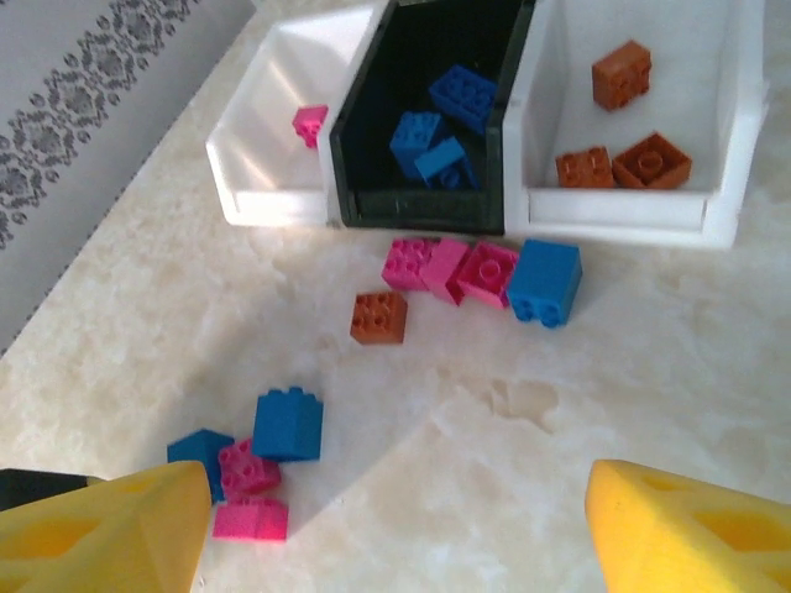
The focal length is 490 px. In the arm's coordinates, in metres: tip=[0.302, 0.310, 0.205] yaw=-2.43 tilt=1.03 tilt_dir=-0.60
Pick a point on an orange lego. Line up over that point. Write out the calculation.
Orange lego: pixel (622, 73)
Going straight down, the gripper lands at: (547, 544)
Offset right in the image ≈ 0.098 m
Offset up in the image ≈ 0.273 m
Image right, in the arm's axes = (cos(yaw), sin(yaw)) = (cos(-2.43), sin(-2.43)) = (-0.757, -0.653)
Image up, in the arm's axes = (-sin(yaw), cos(yaw)) = (0.653, -0.757)
Move = offset right × image right + offset up × image up = 0.098 × (-0.757, -0.653) + 0.273 × (0.653, -0.757) = (0.104, -0.271) m
Goal = tip + move = (0.302, 0.310) + (0.104, -0.271) = (0.406, 0.039) m
Length of the move = √(0.104² + (-0.271)²) = 0.290 m
Lined up to begin with (within 0.02 m)? 0.290 ≥ 0.02, so no
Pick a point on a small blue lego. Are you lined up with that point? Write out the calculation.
Small blue lego: pixel (443, 167)
Going straight down, the gripper lands at: (547, 544)
Offset right in the image ≈ -0.023 m
Offset up in the image ≈ 0.219 m
Image right, in the arm's axes = (cos(yaw), sin(yaw)) = (cos(-2.43), sin(-2.43)) = (-0.757, -0.653)
Image up, in the arm's axes = (-sin(yaw), cos(yaw)) = (0.653, -0.757)
Move = offset right × image right + offset up × image up = -0.023 × (-0.757, -0.653) + 0.219 × (0.653, -0.757) = (0.160, -0.151) m
Goal = tip + move = (0.302, 0.310) + (0.160, -0.151) = (0.462, 0.159) m
Length of the move = √(0.160² + (-0.151)²) = 0.220 m
Lined up (within 0.02 m)? 0.220 ≥ 0.02, so no
